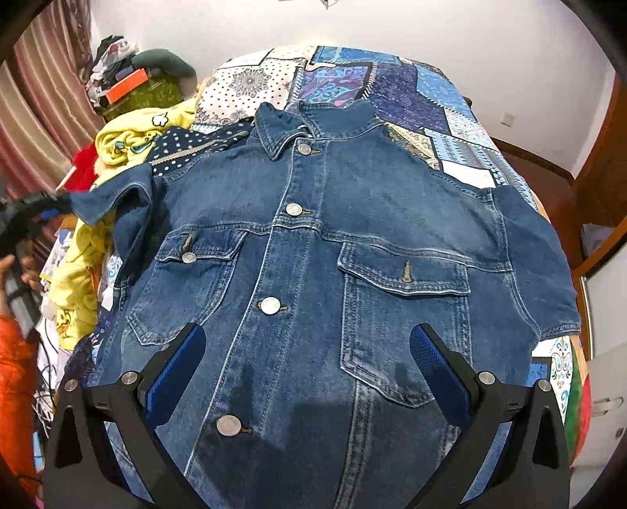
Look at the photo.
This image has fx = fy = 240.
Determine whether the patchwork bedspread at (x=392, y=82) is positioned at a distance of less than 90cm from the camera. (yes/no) Yes.
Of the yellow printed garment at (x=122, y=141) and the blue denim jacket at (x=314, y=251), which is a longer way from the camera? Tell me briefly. The farther one is the yellow printed garment.
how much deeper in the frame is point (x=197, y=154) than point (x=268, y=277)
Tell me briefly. 17.9cm behind.
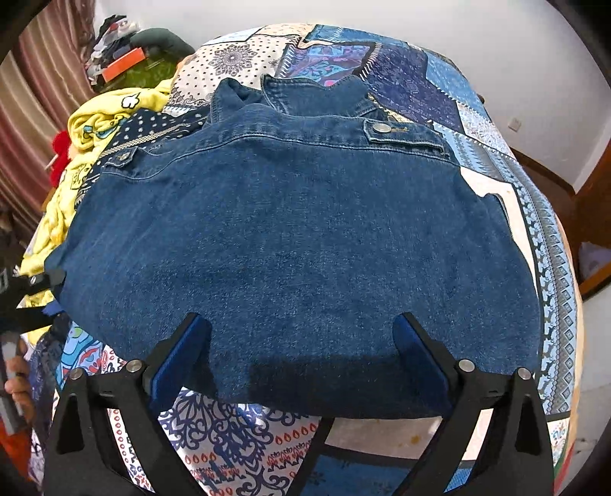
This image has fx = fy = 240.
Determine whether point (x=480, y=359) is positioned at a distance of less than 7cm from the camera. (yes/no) No.
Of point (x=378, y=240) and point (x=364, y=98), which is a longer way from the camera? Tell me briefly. The farther one is point (x=364, y=98).
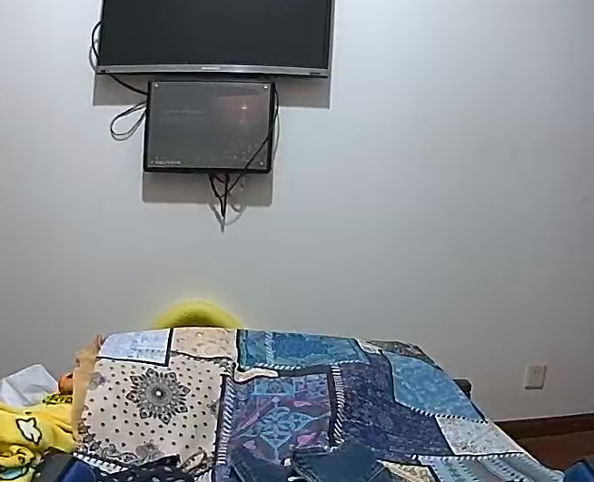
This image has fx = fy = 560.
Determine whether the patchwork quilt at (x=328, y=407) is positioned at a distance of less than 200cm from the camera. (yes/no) Yes.
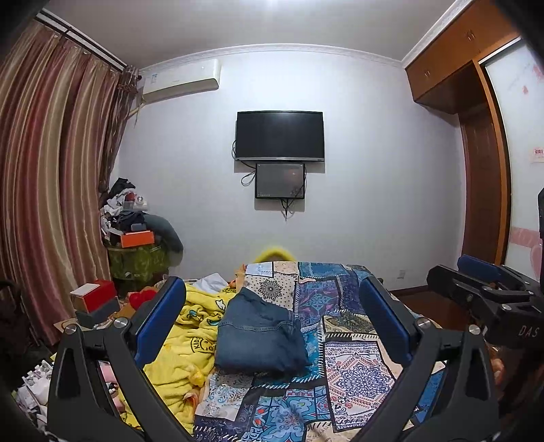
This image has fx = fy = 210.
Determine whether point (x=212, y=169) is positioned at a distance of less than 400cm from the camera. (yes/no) Yes.
